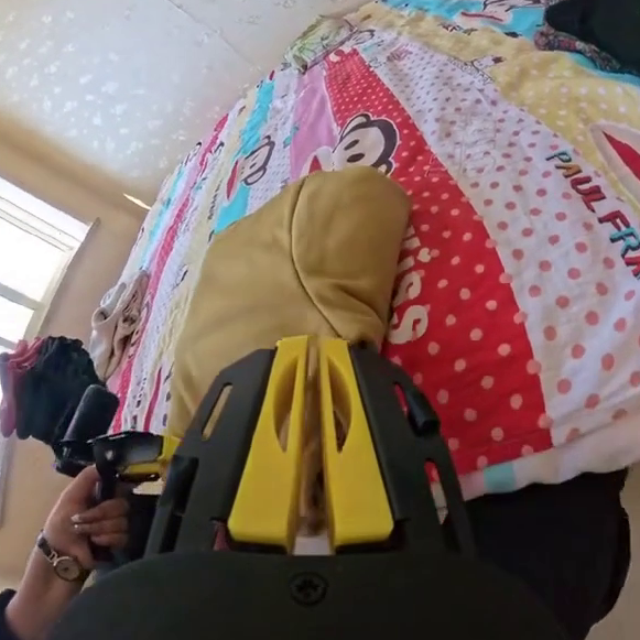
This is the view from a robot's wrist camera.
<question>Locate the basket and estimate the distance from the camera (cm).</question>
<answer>I don't see any basket in this image.</answer>
